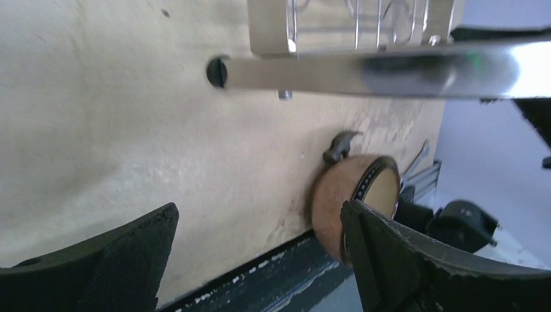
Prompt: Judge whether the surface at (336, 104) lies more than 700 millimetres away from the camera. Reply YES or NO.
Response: NO

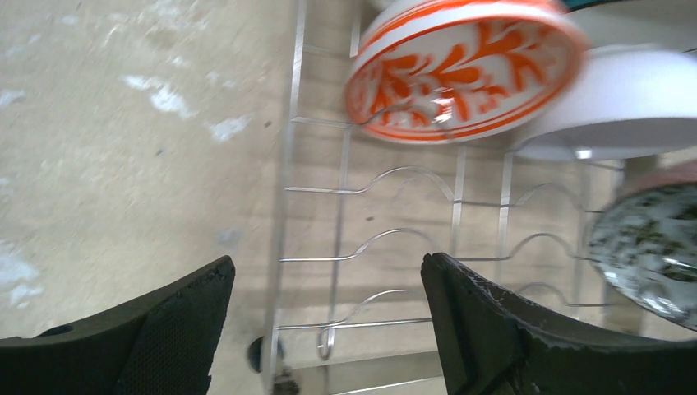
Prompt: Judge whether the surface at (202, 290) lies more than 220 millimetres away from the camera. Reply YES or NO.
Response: NO

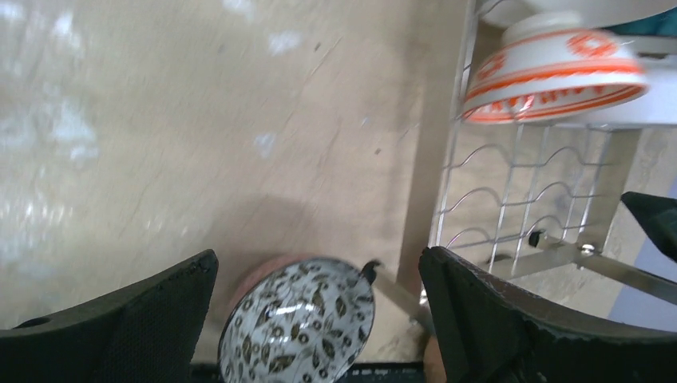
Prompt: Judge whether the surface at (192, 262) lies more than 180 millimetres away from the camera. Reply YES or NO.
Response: NO

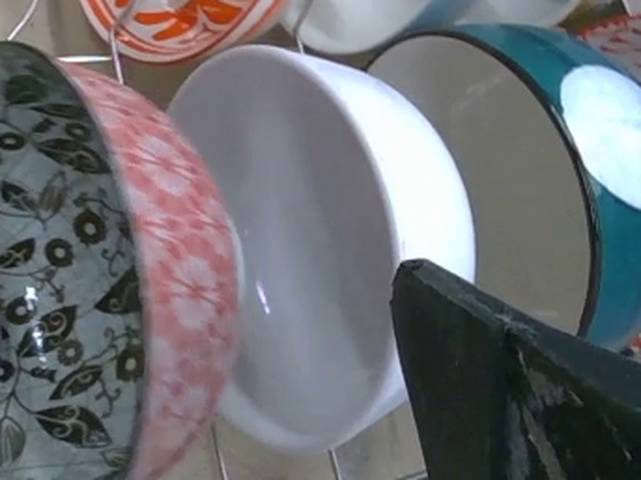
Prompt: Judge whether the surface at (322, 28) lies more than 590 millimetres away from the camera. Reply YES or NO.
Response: NO

